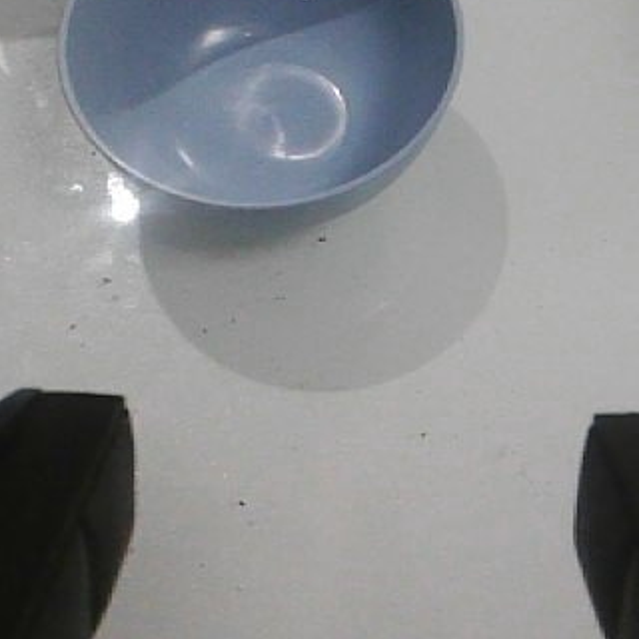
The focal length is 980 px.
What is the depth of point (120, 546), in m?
0.11
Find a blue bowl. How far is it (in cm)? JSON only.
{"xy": [262, 34], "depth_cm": 38.5}
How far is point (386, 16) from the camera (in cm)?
36.9
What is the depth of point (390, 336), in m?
0.34
